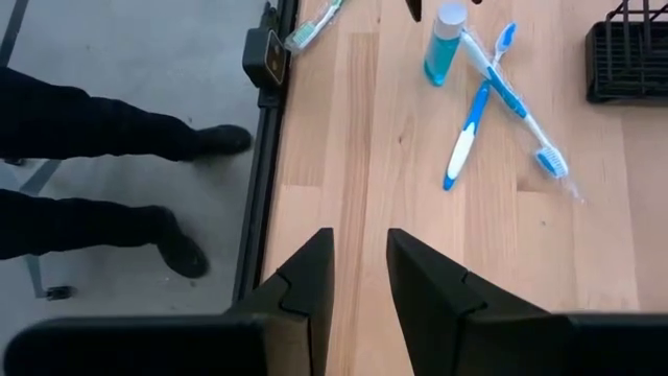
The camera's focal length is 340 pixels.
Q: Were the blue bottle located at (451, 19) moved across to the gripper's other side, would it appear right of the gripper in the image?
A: No.
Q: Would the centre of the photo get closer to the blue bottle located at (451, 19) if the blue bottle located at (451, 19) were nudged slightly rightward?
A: No.
